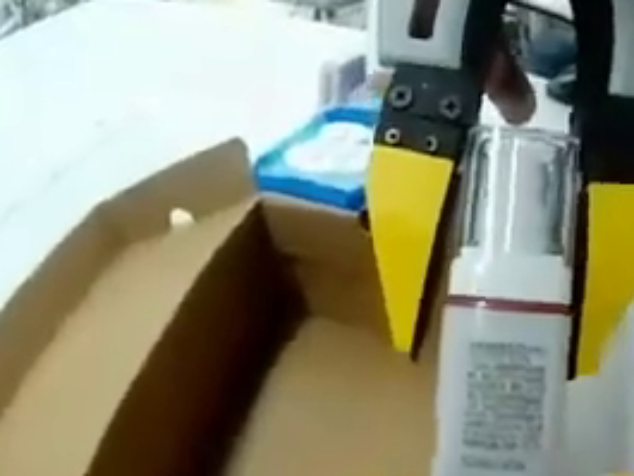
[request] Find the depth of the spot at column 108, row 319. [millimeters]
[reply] Approx. 269 mm.
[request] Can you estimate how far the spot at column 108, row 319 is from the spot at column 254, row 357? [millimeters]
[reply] Approx. 96 mm.
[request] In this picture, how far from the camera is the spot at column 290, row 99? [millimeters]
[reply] Approx. 612 mm.
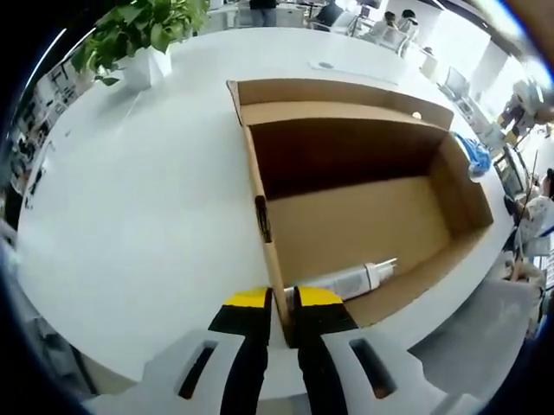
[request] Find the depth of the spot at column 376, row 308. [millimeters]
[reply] Approx. 106 mm.
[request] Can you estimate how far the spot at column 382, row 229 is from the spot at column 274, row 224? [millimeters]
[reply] Approx. 127 mm.
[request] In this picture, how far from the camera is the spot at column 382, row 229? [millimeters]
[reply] Approx. 195 mm.
